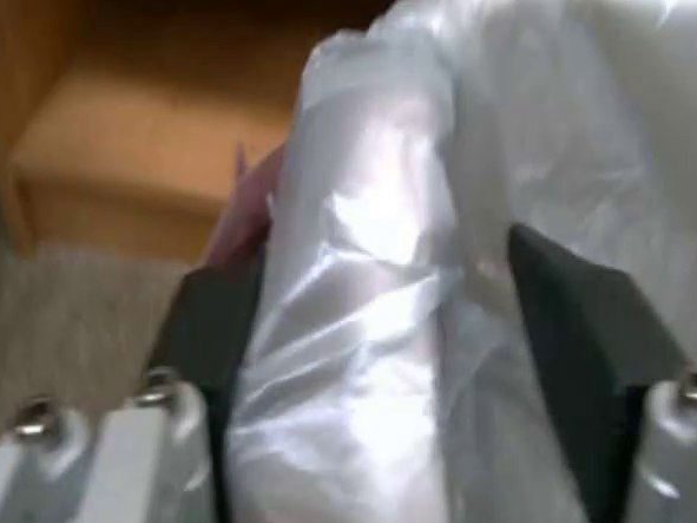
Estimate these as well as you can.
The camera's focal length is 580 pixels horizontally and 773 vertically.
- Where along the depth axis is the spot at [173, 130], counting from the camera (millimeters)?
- That's 432 mm.
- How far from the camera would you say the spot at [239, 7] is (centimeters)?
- About 52.7 cm.
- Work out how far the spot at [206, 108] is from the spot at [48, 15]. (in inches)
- Somewhere around 4.9 in.
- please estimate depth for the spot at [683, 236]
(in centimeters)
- Roughly 14.5 cm.
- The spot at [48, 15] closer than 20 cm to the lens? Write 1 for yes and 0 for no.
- 0
